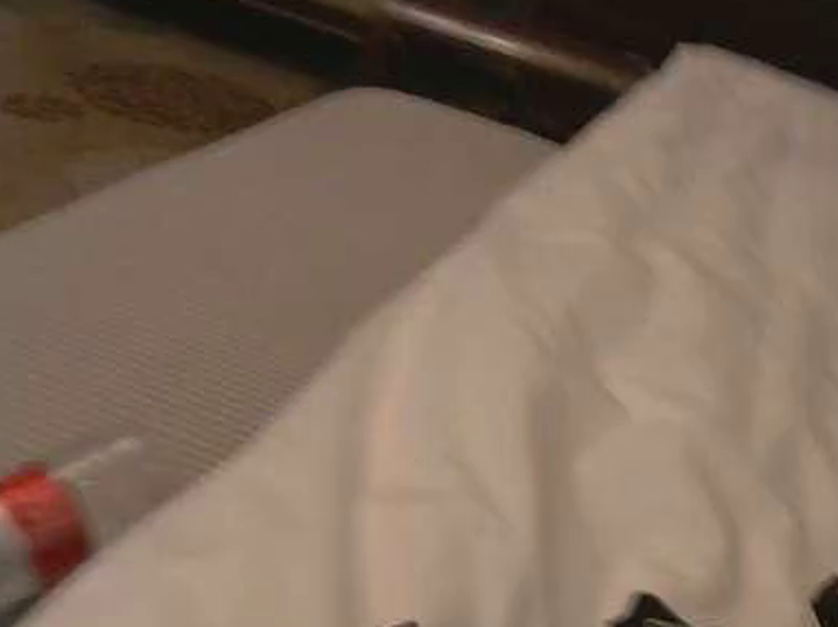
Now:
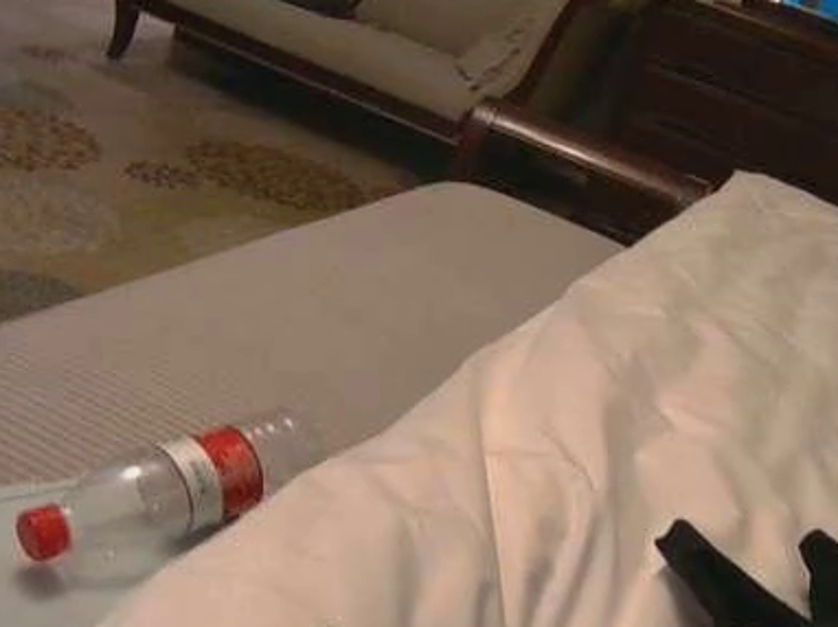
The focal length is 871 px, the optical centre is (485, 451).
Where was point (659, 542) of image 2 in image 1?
[613, 626]
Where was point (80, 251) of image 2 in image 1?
out of view
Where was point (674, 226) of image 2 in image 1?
[613, 118]
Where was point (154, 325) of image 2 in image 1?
out of view
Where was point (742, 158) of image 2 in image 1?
[681, 29]
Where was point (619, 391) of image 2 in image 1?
[550, 369]
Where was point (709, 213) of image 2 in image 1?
[653, 98]
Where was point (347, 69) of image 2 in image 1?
out of view
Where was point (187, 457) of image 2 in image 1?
out of view
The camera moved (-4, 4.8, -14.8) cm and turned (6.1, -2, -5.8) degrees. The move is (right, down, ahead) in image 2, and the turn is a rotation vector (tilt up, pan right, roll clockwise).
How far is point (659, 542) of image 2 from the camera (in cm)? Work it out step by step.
In image 1: (613, 626)
Lens distortion: small
With the camera's turn undone = (613, 626) rotated by (-6.1, 2, 5.8) degrees = (625, 740)
Disparity in y = 740 - 542 = 198 px
Pixels from centre = 740 - 451 = 289 px
Depth = (focal length × move down - pixels from centre × move ahead) / disparity = (871 × 4.8 - 289 × (-14.8)) / 198 = (4180.8 - (-4277.2)) / 198 = 8458 / 198 = 42.7 cm
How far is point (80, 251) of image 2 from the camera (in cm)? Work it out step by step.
In image 1: out of view, so can't triangulate
Estimated depth ≈ 186.9 cm
